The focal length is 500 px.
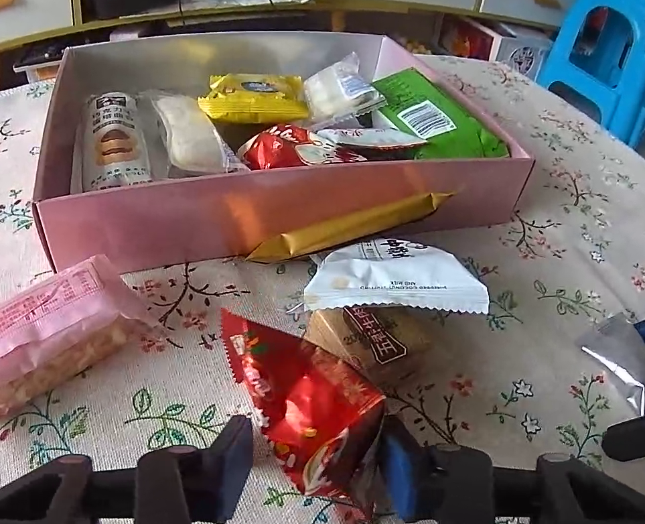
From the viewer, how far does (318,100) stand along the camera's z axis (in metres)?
0.297

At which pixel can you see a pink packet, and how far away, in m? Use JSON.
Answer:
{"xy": [30, 345], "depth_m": 0.147}

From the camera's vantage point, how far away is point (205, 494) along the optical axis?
94 mm

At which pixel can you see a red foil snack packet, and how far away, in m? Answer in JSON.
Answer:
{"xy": [311, 399], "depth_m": 0.139}

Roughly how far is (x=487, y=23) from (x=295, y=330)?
4.757 feet

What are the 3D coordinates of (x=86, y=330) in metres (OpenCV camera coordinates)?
(-0.082, 0.023, 0.158)

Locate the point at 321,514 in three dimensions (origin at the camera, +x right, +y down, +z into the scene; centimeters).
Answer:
(0.0, 8.1, 14.5)

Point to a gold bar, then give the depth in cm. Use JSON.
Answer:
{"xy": [351, 224], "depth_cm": 20.4}

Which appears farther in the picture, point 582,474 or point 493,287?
point 493,287

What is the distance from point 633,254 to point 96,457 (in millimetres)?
326

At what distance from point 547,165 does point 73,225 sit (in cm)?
32.7

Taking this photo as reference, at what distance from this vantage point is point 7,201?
9.52 inches

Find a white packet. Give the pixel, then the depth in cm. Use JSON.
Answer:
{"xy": [398, 278], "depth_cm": 17.0}

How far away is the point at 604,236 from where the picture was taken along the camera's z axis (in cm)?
29.4

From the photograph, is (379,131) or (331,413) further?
(379,131)

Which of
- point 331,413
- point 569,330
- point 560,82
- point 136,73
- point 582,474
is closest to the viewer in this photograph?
point 582,474

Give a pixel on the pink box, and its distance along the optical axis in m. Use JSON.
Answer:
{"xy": [184, 218], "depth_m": 0.204}

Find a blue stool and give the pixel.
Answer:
(619, 50)

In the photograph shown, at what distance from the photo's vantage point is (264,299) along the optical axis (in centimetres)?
21.3

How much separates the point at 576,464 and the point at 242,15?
3.718 ft

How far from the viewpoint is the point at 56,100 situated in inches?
9.42

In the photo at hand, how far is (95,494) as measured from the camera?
82 millimetres

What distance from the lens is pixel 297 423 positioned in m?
0.135
